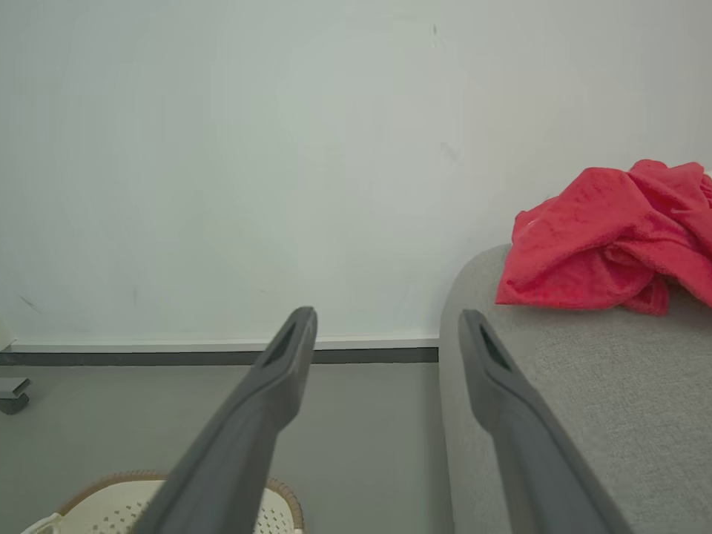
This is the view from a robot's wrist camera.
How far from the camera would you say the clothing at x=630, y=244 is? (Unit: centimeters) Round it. 25 cm.
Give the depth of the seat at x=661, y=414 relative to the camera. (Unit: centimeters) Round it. 20 cm.
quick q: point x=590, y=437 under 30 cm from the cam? Yes.
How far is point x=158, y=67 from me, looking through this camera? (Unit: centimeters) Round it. 57 cm.
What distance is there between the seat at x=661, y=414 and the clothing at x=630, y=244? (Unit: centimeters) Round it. 12 cm.
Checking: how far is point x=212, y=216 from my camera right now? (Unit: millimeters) 671 mm.
